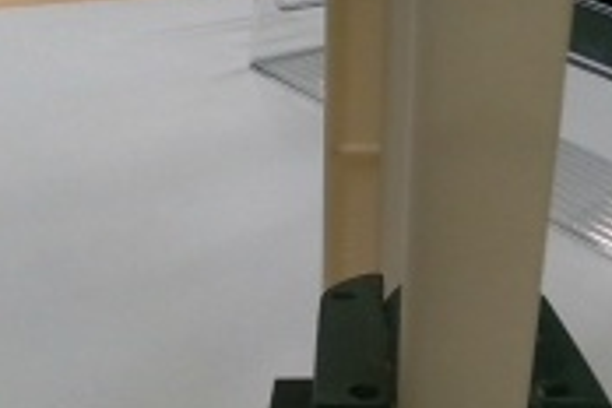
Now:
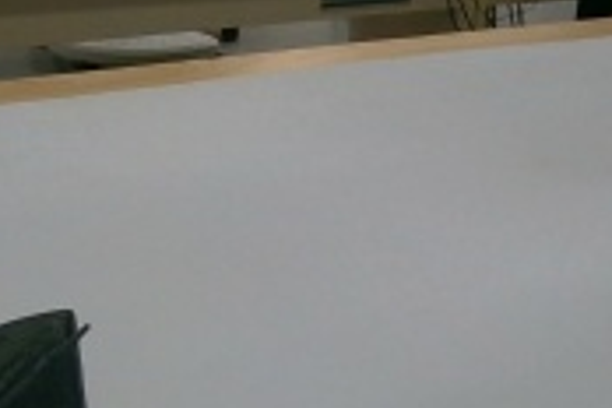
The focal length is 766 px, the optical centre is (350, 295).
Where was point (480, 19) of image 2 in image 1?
out of view
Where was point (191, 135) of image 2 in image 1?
out of view
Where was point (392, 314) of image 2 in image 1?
out of view
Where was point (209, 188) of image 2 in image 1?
out of view
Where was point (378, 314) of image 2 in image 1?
out of view
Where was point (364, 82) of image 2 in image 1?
out of view
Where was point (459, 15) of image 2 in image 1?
out of view
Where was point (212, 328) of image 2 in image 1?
out of view
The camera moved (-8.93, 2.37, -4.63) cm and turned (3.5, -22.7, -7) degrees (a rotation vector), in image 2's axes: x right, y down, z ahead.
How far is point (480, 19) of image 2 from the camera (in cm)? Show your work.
Same point in image 1: out of view, so can't triangulate
Depth by eye ≈ 174.8 cm
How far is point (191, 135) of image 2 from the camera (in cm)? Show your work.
Same point in image 1: out of view, so can't triangulate
Depth by eye ≈ 38.3 cm
